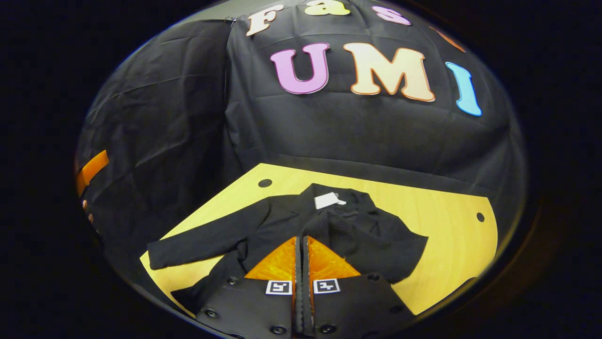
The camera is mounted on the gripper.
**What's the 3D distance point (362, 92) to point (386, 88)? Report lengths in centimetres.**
10.5 centimetres.

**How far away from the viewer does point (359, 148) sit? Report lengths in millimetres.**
640 millimetres.

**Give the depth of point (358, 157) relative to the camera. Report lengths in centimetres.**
67.0 centimetres.

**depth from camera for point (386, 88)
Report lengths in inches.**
16.6 inches.

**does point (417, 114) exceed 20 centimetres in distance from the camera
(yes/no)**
Yes.

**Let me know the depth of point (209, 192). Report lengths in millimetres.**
835 millimetres.

